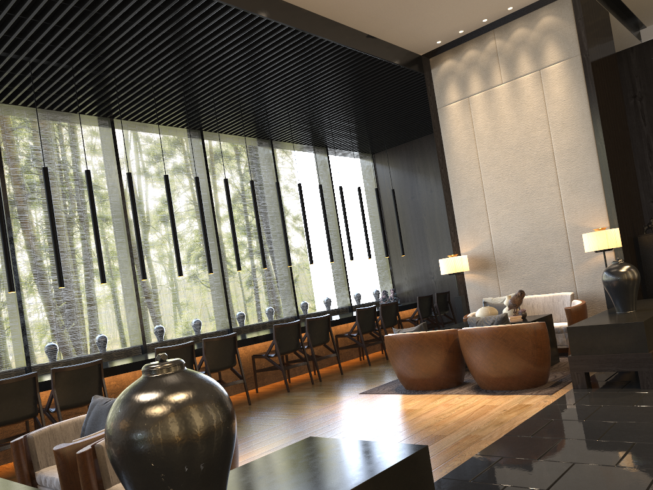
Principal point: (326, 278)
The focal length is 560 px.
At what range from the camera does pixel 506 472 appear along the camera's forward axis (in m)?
3.02

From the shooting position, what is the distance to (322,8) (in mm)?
6172

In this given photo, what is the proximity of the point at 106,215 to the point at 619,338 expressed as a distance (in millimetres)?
20258

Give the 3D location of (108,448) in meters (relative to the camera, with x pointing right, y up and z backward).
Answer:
(-0.50, -0.39, -1.29)

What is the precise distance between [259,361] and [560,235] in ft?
13.6

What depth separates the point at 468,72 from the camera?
7464 millimetres

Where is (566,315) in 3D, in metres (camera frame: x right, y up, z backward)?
(2.60, -0.40, -6.11)

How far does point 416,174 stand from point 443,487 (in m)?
9.31

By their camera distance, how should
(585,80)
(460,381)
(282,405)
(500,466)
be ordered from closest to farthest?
1. (500,466)
2. (460,381)
3. (282,405)
4. (585,80)

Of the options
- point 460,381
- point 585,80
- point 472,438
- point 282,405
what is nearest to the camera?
point 472,438

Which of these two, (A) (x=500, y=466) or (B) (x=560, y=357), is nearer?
(A) (x=500, y=466)

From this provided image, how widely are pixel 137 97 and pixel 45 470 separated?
17.3ft

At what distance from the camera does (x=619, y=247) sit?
642cm

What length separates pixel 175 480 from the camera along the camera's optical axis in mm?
1252

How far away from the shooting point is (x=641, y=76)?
28.8 ft

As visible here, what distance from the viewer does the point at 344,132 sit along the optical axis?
10.2 meters

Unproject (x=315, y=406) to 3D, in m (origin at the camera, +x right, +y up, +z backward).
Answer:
(-0.11, -1.28, -5.64)

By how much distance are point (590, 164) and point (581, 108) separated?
662 mm

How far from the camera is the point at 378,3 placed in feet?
20.5

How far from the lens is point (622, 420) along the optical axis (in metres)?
3.61

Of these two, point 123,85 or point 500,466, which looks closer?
point 500,466

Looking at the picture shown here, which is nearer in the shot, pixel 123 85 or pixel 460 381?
pixel 460 381

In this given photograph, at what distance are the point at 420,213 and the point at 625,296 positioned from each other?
6809mm
